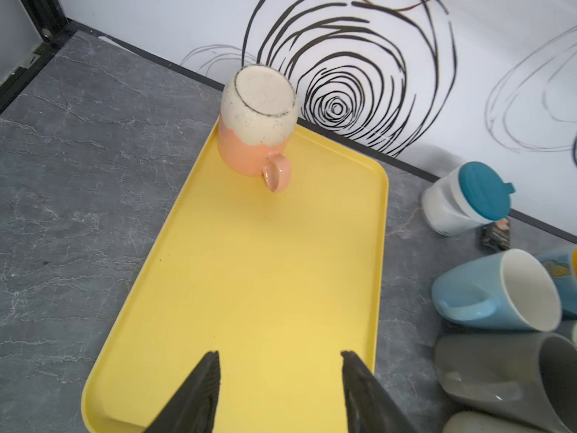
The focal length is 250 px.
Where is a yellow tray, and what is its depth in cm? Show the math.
Position in the image: (255, 283)
Opposite edges: (137, 277), (379, 296)
Apparent size = √((379 − 137)² + (296 − 277)²) = 243 px
Actual size ≈ 28.1 cm
Depth = focal length × actual size / apparent size = 250 × 28.1 / 243 = 28.9 cm
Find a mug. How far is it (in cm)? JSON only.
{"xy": [257, 123], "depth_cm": 25.5}
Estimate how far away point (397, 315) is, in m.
0.325
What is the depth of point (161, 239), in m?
0.267
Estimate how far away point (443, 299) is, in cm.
32.5
